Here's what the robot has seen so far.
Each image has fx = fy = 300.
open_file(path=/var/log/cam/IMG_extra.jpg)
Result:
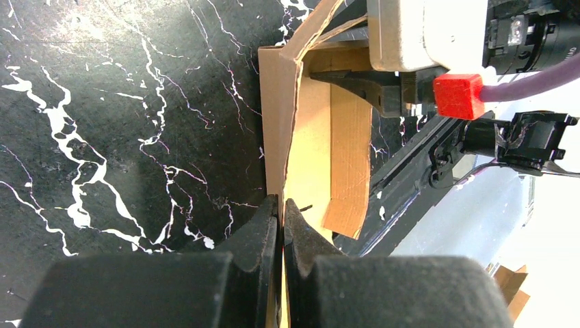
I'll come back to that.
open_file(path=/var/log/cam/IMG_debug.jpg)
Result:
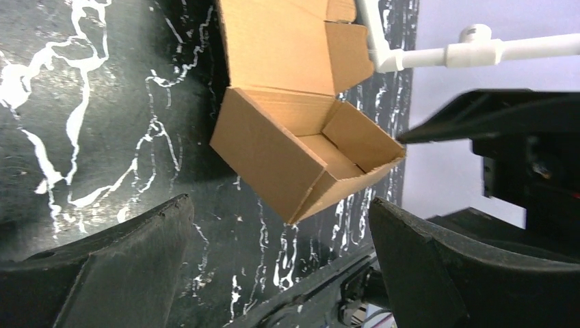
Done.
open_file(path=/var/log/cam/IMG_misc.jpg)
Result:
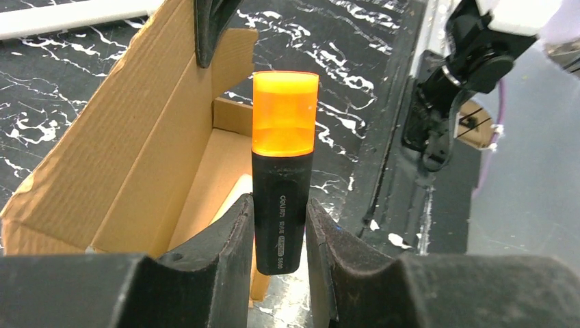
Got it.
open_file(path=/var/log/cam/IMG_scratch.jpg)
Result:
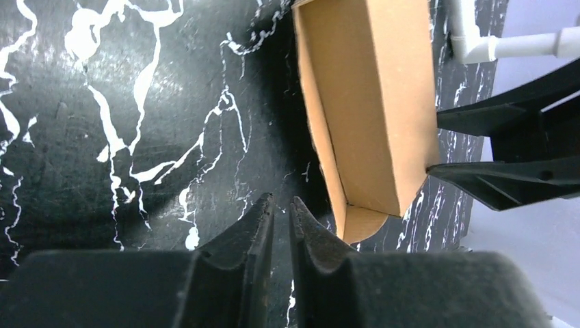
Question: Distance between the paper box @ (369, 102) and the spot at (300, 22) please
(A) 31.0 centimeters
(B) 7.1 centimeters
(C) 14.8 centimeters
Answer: B

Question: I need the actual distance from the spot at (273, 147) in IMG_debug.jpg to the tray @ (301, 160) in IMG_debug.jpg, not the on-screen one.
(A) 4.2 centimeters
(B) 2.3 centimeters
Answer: B

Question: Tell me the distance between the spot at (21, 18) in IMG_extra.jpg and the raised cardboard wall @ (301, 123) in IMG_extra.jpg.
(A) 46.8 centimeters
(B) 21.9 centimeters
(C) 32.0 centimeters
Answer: B

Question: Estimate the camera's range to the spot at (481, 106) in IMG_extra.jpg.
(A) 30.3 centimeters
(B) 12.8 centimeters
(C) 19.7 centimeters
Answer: B

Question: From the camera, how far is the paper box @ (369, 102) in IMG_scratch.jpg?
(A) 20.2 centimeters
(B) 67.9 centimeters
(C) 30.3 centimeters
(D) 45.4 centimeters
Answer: A

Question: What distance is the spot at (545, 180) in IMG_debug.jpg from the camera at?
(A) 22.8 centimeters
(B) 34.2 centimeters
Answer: A

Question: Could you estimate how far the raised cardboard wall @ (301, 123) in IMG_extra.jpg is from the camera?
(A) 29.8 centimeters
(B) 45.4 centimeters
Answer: A

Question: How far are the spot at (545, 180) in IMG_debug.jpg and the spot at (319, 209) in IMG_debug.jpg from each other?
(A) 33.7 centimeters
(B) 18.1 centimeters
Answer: B

